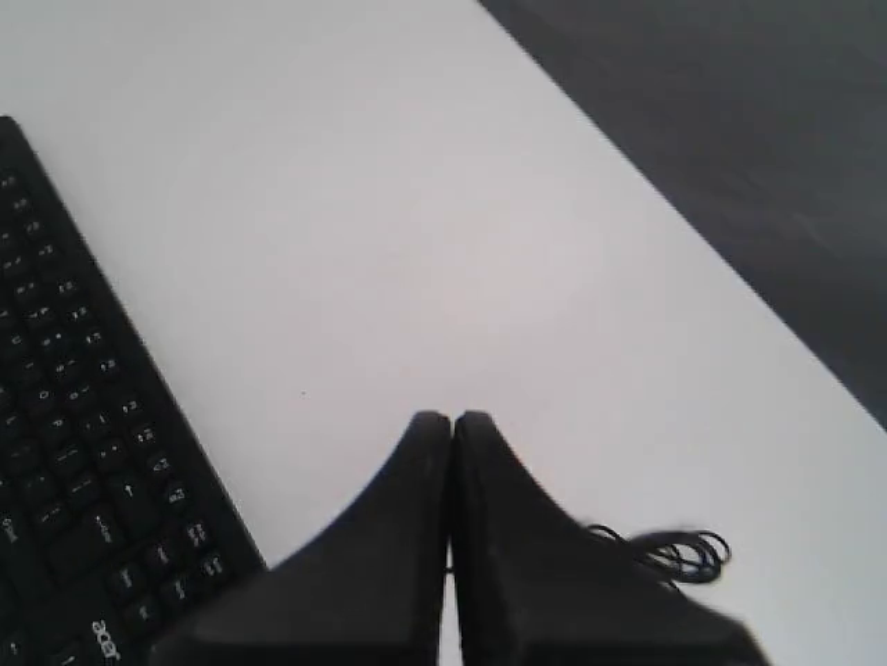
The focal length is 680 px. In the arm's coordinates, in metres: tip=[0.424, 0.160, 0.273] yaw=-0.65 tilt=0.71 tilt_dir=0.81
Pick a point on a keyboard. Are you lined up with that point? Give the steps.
Keyboard: at (125, 534)
Where the gripper would land if lowered vertically: (382, 539)
Offset right in the image ≈ -0.133 m
Offset up in the image ≈ 0.000 m
Image right, in the arm's axes = (cos(yaw), sin(yaw)) = (cos(-0.65), sin(-0.65)) = (0.796, -0.605)
Image up, in the arm's axes = (-sin(yaw), cos(yaw)) = (0.605, 0.796)
Move = offset right · image right + offset up · image up = -0.133 · (0.796, -0.605) + 0.000 · (0.605, 0.796) = (-0.106, 0.080) m
New position = tip + move = (0.424, 0.160) + (-0.106, 0.080) = (0.318, 0.240) m
Length of the move = √((-0.106)² + 0.080²) = 0.133 m
Lined up (within 0.02 m)? 0.133 ≥ 0.02, so no
